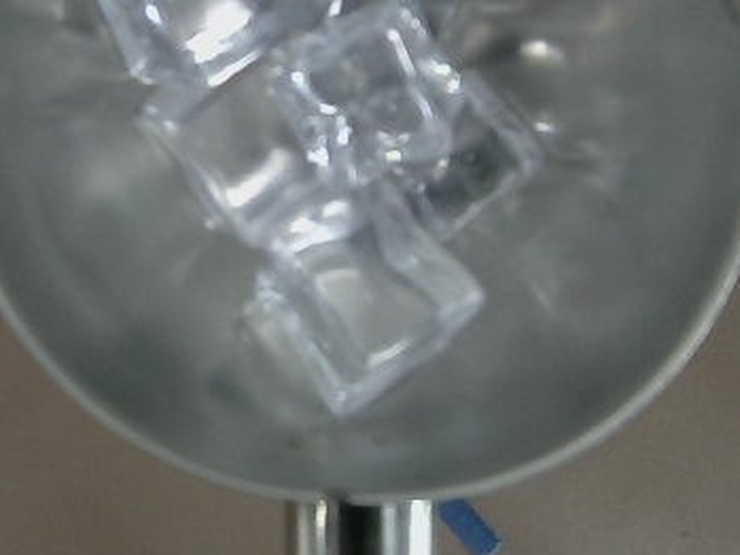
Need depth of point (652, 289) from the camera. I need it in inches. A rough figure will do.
6 inches
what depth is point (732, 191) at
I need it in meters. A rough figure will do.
0.16 meters
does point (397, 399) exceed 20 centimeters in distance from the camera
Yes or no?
no
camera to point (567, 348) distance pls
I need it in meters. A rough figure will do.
0.14 meters
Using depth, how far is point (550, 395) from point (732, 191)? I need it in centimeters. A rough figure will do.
5 centimeters
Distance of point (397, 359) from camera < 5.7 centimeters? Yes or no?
no
